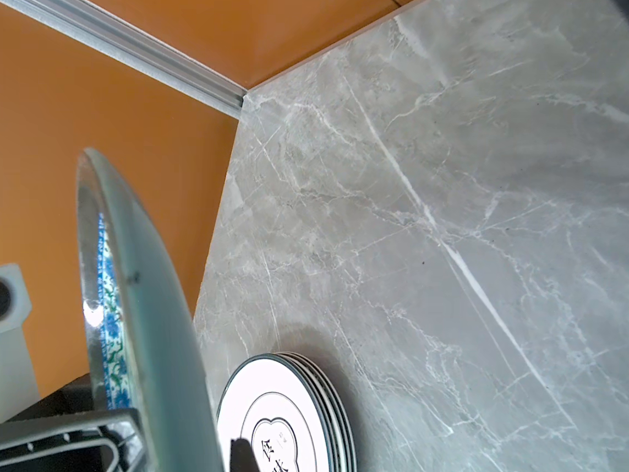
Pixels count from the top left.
Tell me how far it is between the surface at x=153, y=148 and the surface at x=314, y=27.
1. 14 centimeters 2. 31 centimeters
2
Please determine how far apart the surface at x=530, y=253 and the surface at x=288, y=320 are.
1. 75 centimeters 2. 14 centimeters 3. 24 centimeters 4. 42 centimeters
3
Looking from the camera, how much further away is the surface at x=288, y=320 than the surface at x=530, y=253?
1. 29 centimeters 2. 21 centimeters 3. 15 centimeters
3
Estimate depth: the surface at x=298, y=153.
1. 32 centimeters 2. 50 centimeters 3. 13 centimeters 4. 21 centimeters
2
What's the range from the camera to the surface at x=314, y=27?
1. 25 centimeters 2. 51 centimeters 3. 104 centimeters
2
Can you tell how far the surface at x=153, y=148 is from the camera?
1. 98 centimeters 2. 159 centimeters 3. 259 centimeters 4. 60 centimeters
4
Could you estimate how far the surface at x=359, y=107 is from the camera?
1. 312 centimeters 2. 163 centimeters 3. 44 centimeters 4. 85 centimeters
3
